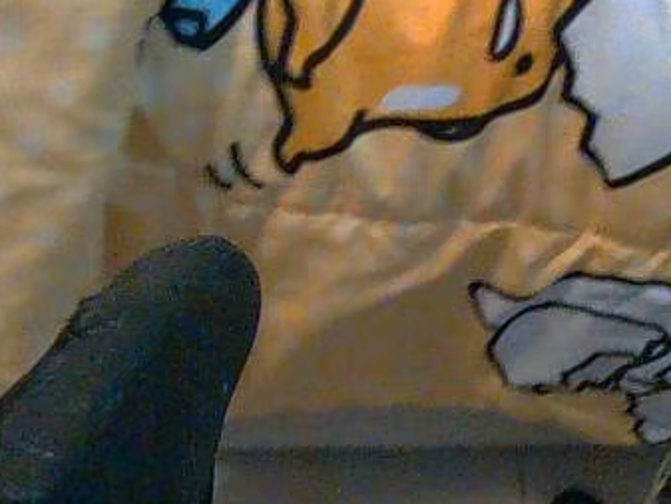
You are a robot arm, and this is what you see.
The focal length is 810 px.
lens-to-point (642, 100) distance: 37 centimetres
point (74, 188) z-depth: 34 centimetres
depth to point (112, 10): 31 centimetres
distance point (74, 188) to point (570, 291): 26 centimetres
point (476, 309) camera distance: 47 centimetres
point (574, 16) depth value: 35 centimetres
